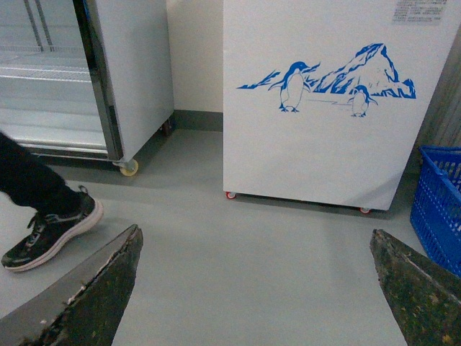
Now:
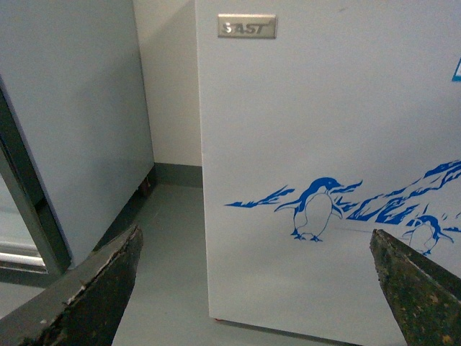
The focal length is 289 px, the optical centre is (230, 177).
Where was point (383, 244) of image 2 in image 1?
on the gripper
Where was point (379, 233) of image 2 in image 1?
on the gripper
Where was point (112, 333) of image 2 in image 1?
on the gripper
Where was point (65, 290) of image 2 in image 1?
on the gripper
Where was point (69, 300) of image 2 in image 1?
on the gripper
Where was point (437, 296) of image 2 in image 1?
on the gripper
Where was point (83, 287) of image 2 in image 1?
on the gripper
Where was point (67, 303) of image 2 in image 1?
on the gripper
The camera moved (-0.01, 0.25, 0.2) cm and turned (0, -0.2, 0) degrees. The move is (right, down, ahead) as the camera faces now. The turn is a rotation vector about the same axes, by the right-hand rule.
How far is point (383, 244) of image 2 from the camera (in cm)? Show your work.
Same point in image 1: it moves with the camera, so can't triangulate
Estimated depth ≈ 9.4 cm
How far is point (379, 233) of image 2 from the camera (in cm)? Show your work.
Same point in image 1: it moves with the camera, so can't triangulate
Estimated depth ≈ 9.7 cm
